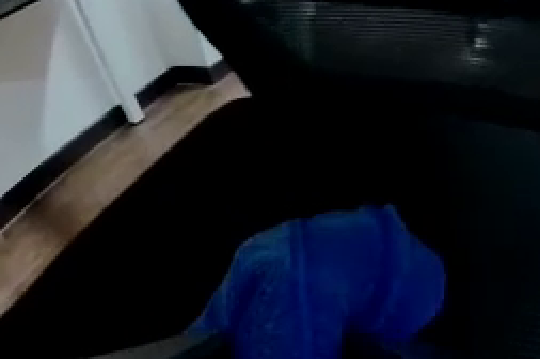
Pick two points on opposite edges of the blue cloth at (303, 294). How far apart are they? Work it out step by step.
Real span ≈ 4.5 cm
Opposite edges: (263, 233), (341, 353)
Span in pixels = √((341 − 263)² + (353 − 233)²) = 143 px
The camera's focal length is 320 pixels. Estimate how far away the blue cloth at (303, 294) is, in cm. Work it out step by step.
Distance = focal length × real span / span in pixels = 320 × 4.5 / 143 = 10.1 cm
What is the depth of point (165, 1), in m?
1.28
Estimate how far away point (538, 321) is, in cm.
14.4
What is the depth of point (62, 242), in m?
0.90
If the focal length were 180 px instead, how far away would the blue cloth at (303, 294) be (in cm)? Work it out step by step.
Distance = focal length × real span / span in pixels = 180 × 4.5 / 143 = 5.7 cm
